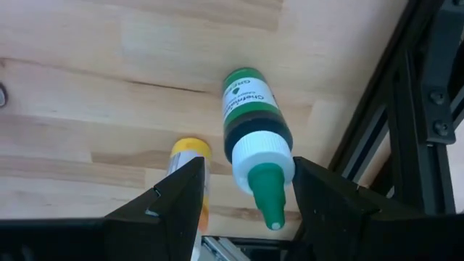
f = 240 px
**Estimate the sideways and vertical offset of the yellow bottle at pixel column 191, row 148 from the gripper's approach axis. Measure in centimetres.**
Left by 4.2 cm; down by 2.5 cm.

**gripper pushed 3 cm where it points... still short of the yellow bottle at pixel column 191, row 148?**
Yes.

